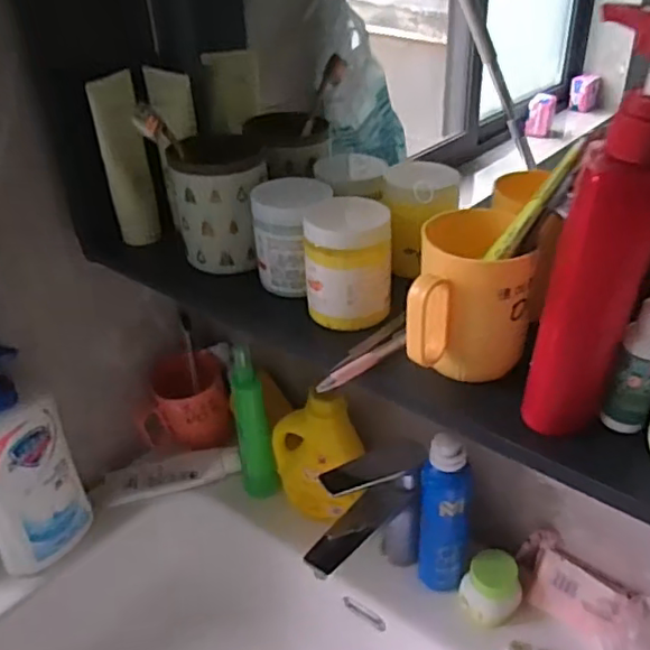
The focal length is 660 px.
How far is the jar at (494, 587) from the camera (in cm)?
68.7
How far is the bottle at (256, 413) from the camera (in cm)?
75.0
